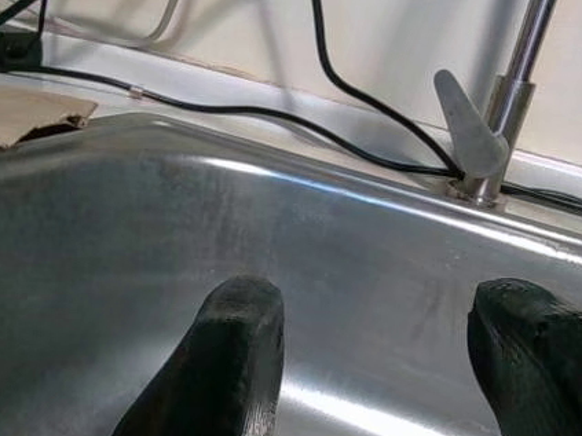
The range from the camera to the surface at (158, 299) is 396 millimeters.
In camera coordinates, the surface at (130, 73) has a depth of 510 millimeters.
Seen from the camera, of the surface at (573, 256) and the surface at (396, 403) the further one is the surface at (396, 403).
Out of the surface at (84, 209) and the surface at (428, 134), closest to the camera is the surface at (84, 209).
In the real scene, the surface at (158, 299) and the surface at (396, 403) are separated by 191 millimeters, point to point.
From the lens, the surface at (344, 25) is about 454 millimeters away.
